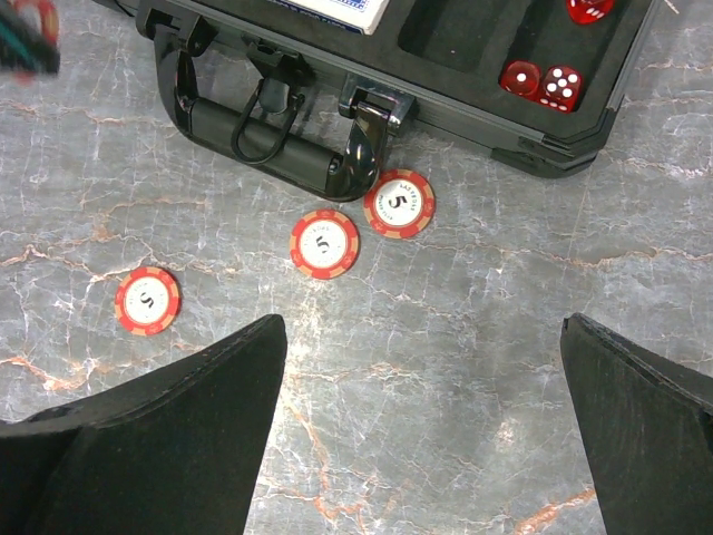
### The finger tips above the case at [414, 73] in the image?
no

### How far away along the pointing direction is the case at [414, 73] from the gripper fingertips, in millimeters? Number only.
132

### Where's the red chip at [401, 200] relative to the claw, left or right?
left

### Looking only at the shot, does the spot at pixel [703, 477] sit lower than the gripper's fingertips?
yes

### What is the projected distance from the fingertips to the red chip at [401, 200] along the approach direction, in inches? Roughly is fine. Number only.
5

